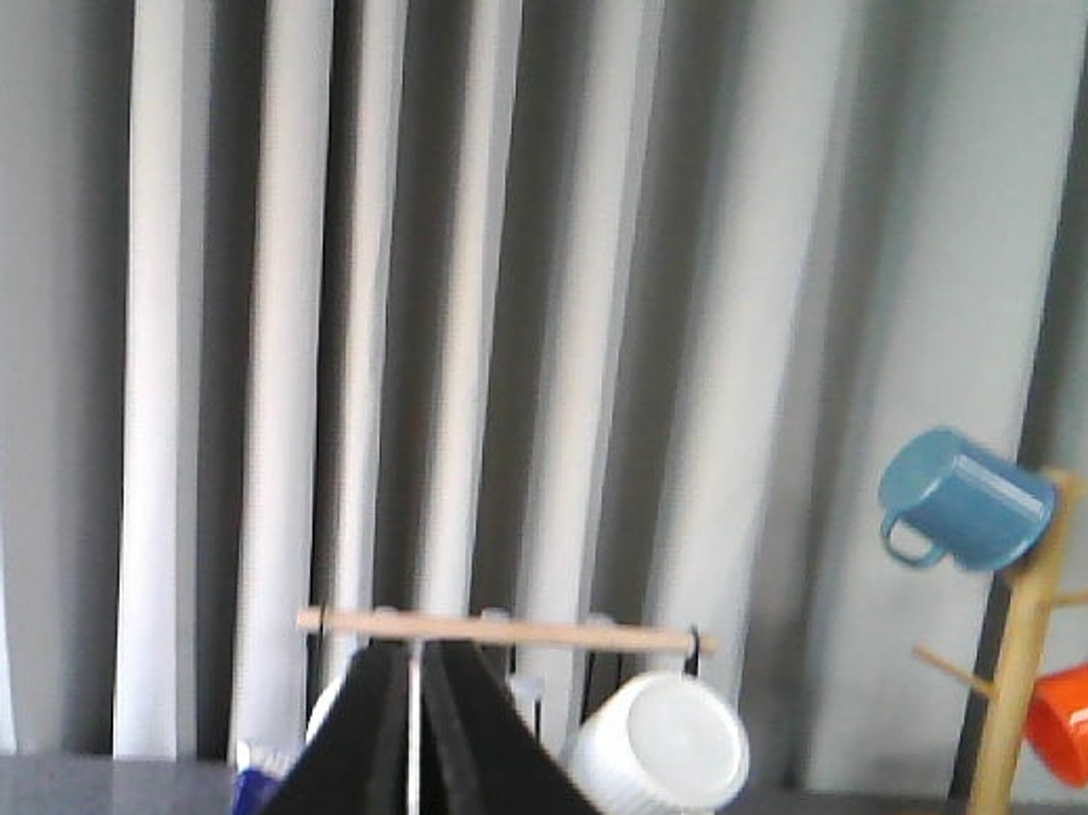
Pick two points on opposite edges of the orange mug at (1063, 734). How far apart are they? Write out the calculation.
Physical size ≈ 7.0 cm
Opposite edges: (1063, 671), (1063, 780)
Apparent size = 780 − 671 = 109 px
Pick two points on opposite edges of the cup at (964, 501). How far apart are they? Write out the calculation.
Physical size ≈ 8.3 cm
Opposite edges: (930, 565), (991, 452)
Apparent size = √((991 − 930)² + (565 − 452)²) = 128 px
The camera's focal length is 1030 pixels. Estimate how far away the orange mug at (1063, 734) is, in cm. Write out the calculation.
Depth = focal length × physical size / apparent size = 1030 × 7.0 / 109 = 66.1 cm
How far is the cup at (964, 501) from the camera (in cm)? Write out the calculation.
Depth = focal length × physical size / apparent size = 1030 × 8.3 / 128 = 66.8 cm
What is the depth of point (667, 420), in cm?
75.4
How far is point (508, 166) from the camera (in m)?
0.694
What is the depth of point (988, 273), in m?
0.717
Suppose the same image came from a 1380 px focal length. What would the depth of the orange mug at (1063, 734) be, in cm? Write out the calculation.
Depth = focal length × physical size / apparent size = 1380 × 7.0 / 109 = 88.6 cm
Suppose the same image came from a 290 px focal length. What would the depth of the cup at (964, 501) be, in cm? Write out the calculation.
Depth = focal length × physical size / apparent size = 290 × 8.3 / 128 = 18.8 cm
